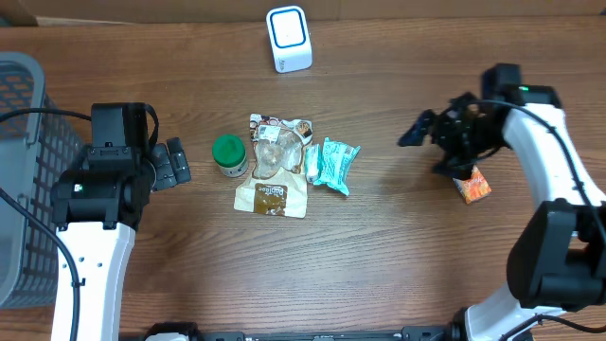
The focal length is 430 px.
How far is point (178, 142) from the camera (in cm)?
65.1
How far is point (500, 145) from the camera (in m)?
0.69
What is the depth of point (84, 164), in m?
0.62
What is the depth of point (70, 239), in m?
0.42
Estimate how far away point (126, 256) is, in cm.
45.4
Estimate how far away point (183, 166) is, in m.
0.65
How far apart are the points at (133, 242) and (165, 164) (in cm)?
18.4
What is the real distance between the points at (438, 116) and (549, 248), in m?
0.36
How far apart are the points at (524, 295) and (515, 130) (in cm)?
21.6
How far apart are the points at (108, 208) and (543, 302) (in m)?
0.48
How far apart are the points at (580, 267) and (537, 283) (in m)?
0.05
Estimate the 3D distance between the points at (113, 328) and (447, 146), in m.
0.57
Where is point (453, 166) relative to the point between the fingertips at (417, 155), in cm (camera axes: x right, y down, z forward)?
4.5, 2.1, -7.2
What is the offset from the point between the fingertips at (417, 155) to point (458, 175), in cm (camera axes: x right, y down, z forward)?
6.4, 3.8, -4.7
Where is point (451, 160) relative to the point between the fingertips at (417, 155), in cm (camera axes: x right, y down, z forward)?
3.7, 1.1, -8.4
